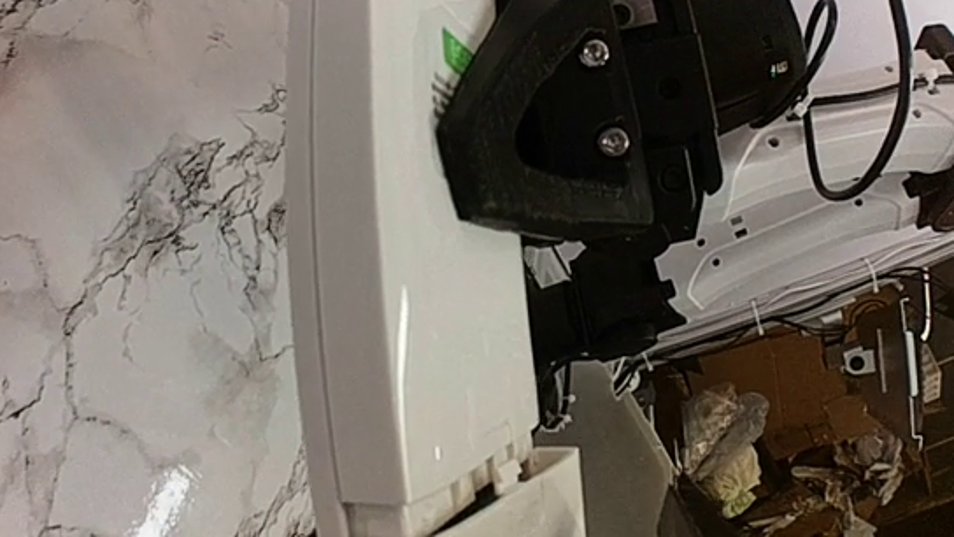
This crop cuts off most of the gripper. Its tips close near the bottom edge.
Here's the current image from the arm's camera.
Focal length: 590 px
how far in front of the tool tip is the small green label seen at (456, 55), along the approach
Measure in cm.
Approximately 3.4 centimeters.
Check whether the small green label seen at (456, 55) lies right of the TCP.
No
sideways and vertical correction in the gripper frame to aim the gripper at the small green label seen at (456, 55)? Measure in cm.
Left 1.1 centimeters / up 7.1 centimeters.
